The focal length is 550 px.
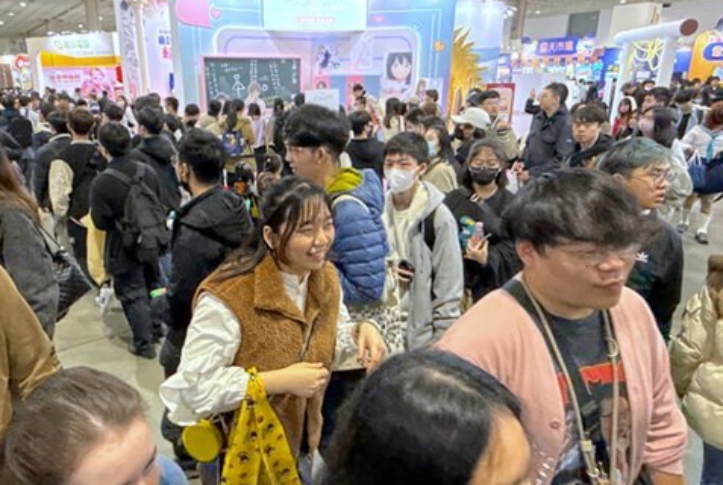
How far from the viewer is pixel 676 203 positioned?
6.45 m

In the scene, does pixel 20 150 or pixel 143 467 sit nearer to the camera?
pixel 143 467

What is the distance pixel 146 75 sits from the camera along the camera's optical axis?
11.1 meters

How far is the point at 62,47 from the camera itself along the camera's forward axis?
16024 mm

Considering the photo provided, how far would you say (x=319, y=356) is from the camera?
1.81 meters

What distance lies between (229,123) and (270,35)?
4514 mm

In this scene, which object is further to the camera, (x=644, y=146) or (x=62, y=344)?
(x=62, y=344)

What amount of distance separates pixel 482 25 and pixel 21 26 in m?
32.7

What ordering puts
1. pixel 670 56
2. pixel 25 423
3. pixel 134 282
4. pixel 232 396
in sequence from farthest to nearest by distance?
pixel 670 56
pixel 134 282
pixel 232 396
pixel 25 423

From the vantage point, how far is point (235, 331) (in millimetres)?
1606

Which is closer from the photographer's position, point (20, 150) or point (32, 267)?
point (32, 267)

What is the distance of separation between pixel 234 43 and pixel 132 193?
757cm

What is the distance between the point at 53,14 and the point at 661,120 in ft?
103

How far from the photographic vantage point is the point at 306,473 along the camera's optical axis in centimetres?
194

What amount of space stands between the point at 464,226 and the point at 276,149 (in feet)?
14.3

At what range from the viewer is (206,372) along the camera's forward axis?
5.08 feet

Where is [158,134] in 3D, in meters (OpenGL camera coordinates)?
(-1.78, 0.94, -4.68)

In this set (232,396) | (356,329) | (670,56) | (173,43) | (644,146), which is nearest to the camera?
(232,396)

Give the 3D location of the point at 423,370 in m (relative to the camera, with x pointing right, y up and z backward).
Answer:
(0.10, -0.21, -0.89)

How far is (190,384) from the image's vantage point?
1.54 m

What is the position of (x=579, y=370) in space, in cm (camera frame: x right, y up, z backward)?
(54, -33, -143)

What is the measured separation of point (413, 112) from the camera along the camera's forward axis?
567 cm

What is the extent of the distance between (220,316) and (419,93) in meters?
10.1
